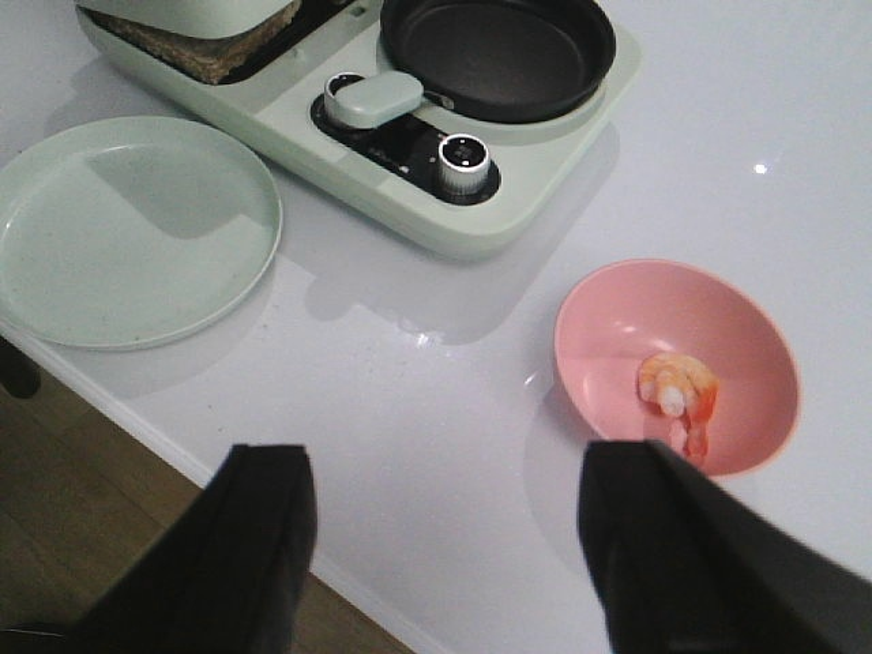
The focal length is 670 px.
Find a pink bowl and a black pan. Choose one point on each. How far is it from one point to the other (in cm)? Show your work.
Pink bowl: at (634, 309), depth ≈ 40.8 cm
Black pan: at (510, 60), depth ≈ 48.4 cm
Gap across the image ≈ 19.1 cm
Depth gap = 48.4 - 40.8 = 7.6 cm
Total distance = sqrt(gap across the image^2 + depth gap^2) = sqrt(19.1^2 + 7.6^2) = 20.6 cm
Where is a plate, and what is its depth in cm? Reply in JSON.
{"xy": [141, 221], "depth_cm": 43.9}
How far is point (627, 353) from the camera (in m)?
0.412
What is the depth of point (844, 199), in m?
0.525
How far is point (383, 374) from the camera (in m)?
0.406
